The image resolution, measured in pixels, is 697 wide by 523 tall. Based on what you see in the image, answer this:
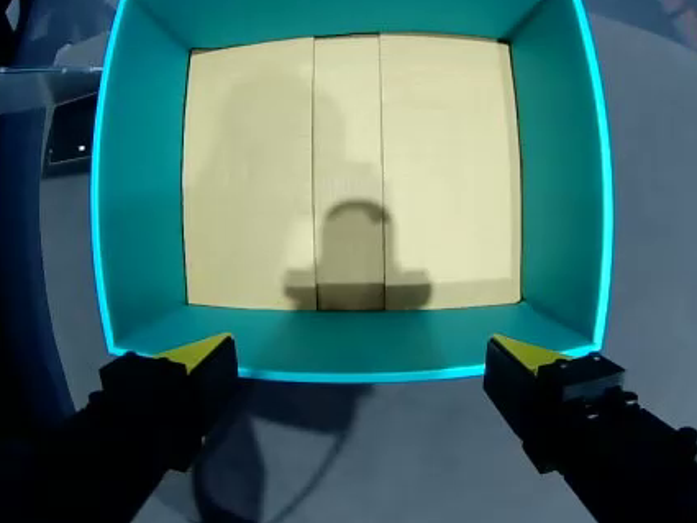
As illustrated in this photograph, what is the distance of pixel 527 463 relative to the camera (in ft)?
1.22

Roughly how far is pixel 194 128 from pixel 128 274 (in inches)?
6.73

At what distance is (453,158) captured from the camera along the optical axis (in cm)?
31.7

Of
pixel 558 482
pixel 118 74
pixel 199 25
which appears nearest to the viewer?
pixel 118 74

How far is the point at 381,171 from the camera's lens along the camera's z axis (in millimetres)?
323

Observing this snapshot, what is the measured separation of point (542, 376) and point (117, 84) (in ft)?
1.03

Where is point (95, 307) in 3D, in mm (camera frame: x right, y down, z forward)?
(-333, 72, 367)

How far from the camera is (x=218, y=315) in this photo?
0.32m

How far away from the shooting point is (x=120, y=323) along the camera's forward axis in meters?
0.23

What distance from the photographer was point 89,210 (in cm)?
35.1

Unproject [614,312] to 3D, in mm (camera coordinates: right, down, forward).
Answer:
(325, 76, 336)

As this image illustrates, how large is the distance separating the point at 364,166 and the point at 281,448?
34.2 cm

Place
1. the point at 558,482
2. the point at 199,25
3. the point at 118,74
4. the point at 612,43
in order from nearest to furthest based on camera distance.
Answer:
the point at 118,74, the point at 199,25, the point at 612,43, the point at 558,482

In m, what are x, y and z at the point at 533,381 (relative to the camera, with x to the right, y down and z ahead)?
(0.045, 0.031, 0.075)

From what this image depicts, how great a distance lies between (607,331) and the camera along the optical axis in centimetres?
34.0

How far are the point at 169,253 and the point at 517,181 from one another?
0.36 m

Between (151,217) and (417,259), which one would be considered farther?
(417,259)

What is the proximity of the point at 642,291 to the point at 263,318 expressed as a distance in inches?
17.95

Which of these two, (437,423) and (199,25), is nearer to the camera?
(199,25)

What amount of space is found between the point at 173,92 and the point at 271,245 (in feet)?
0.62

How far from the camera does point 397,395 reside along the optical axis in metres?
0.36

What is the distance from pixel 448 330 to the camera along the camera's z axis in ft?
0.91

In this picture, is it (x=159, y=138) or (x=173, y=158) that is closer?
(x=159, y=138)
